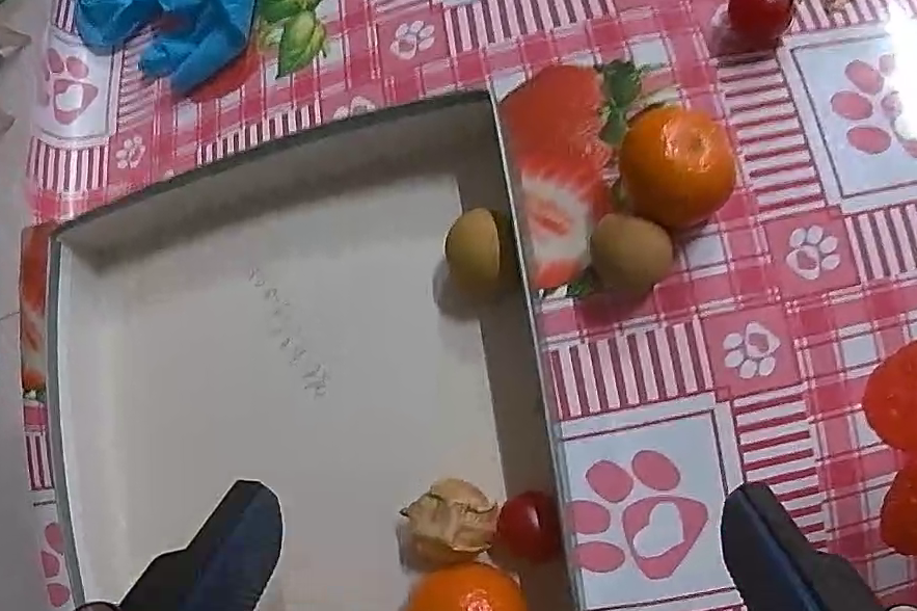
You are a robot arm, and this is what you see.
**Question:** In the image, to move the cherry tomato seen at [531, 526] to the small brown fruit seen at [628, 249], is the direction down or up?
A) up
B) down
**Answer:** A

**Question:** If the fingers spread to 50 millimetres, is the small brown fruit seen at [628, 249] too wide for them?
A) Yes
B) No
**Answer:** B

**Question:** width of the cherry tomato seen at [531, 526] more than 40 millimetres?
A) No
B) Yes
**Answer:** A

